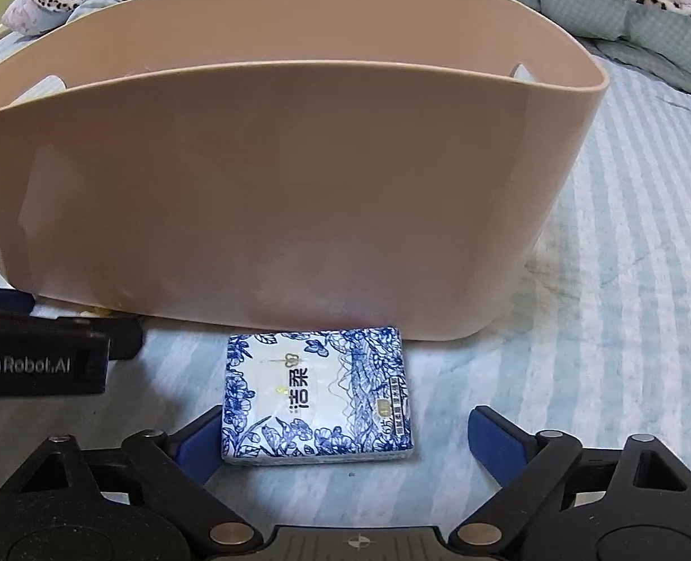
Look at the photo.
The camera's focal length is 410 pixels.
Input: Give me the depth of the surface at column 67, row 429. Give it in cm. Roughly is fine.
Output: 14
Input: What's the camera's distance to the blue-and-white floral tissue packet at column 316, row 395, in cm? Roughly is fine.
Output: 12
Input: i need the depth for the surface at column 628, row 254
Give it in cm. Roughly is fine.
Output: 21
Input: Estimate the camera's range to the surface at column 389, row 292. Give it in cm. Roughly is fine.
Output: 14
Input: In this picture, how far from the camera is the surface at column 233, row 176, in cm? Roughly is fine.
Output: 10
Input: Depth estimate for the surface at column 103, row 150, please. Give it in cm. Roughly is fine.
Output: 10
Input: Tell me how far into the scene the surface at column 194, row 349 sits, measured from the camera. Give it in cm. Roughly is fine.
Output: 17
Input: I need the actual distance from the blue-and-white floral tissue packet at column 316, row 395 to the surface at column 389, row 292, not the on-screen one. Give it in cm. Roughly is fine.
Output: 4
